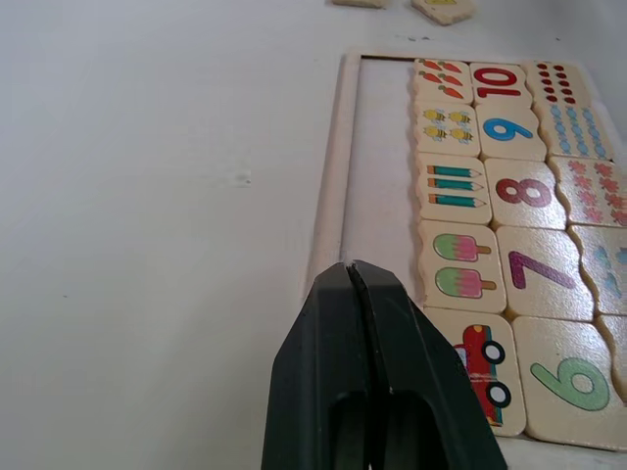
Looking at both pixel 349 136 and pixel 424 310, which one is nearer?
pixel 424 310

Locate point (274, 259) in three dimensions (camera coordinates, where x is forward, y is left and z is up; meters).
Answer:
(0.139, 0.014, -0.009)

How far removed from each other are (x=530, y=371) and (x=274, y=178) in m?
0.114

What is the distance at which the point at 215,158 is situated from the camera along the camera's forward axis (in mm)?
169

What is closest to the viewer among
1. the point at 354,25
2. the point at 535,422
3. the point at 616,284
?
the point at 535,422

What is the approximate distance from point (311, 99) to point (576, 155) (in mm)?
122

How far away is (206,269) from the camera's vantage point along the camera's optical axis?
0.137 metres

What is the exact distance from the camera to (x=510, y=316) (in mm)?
122

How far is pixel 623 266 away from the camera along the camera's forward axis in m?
0.132

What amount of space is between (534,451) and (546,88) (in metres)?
0.168

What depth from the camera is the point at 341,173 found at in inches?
6.36

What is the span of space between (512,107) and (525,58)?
0.184 feet

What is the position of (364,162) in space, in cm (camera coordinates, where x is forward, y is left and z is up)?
(16.5, -2.2, 3.1)

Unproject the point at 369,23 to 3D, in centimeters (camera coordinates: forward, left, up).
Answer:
(23.5, -3.4, 12.9)

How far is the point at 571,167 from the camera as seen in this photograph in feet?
0.521

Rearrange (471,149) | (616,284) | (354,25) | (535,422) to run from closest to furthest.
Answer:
1. (535,422)
2. (616,284)
3. (471,149)
4. (354,25)

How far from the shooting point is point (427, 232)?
14.1cm

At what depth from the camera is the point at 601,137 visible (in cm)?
17.1

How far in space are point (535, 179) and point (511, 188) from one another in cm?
1.2

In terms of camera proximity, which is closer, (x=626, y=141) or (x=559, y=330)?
(x=559, y=330)

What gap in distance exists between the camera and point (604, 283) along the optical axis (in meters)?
0.128

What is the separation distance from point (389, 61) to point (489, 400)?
0.175m
